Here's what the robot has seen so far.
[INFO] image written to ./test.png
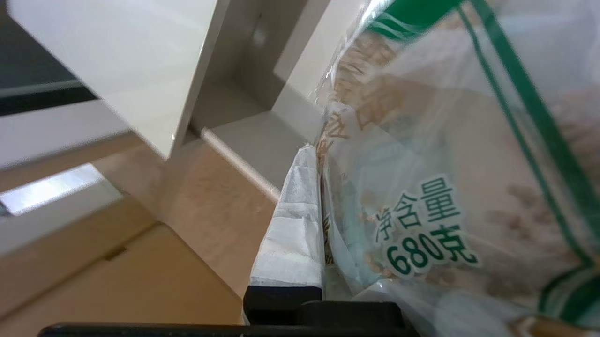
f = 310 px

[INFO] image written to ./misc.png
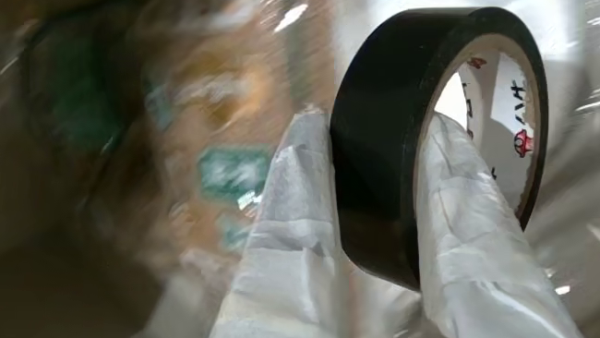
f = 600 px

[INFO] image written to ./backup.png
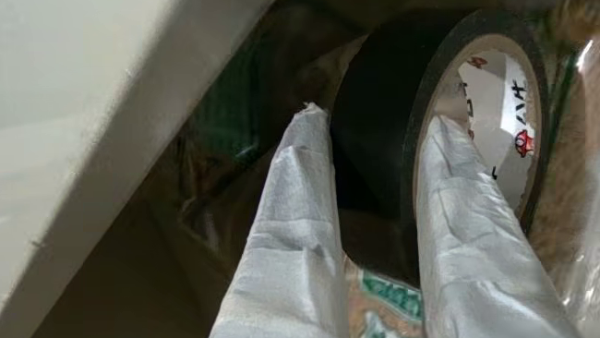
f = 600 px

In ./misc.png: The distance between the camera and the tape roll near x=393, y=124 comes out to 11.8 cm.
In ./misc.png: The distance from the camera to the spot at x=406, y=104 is 11.8 cm.
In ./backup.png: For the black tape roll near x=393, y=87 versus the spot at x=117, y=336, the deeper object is the spot at x=117, y=336.
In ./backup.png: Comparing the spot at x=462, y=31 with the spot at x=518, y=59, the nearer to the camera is the spot at x=462, y=31.
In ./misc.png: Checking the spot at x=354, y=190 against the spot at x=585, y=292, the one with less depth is the spot at x=354, y=190.
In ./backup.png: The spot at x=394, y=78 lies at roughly 12.2 cm from the camera.
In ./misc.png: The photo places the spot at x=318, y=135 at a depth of 12.3 cm.
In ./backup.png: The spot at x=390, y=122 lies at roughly 11.8 cm from the camera.
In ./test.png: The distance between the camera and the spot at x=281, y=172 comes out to 45.9 cm.
